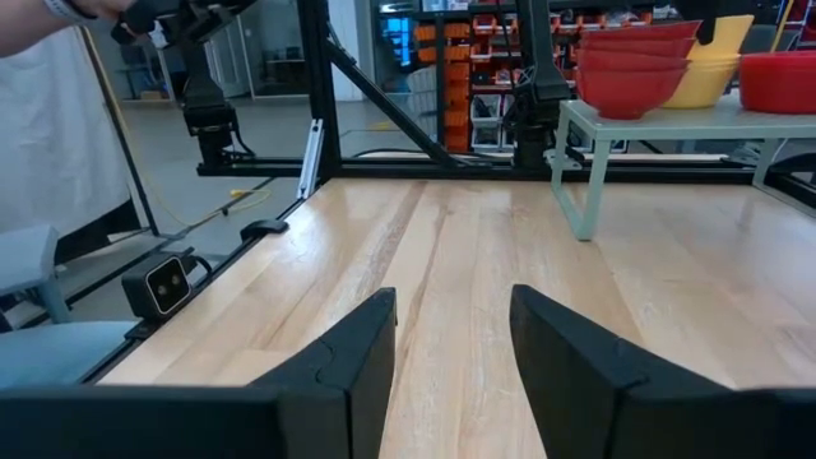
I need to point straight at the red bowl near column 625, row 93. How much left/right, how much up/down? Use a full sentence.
To point right at the red bowl near column 625, row 93, I need to shift 226 millimeters to the right and 41 millimeters up.

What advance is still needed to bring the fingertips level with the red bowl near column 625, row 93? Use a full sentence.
Along the tool axis, the red bowl near column 625, row 93 sits beyond the tool tip by 378 millimeters.

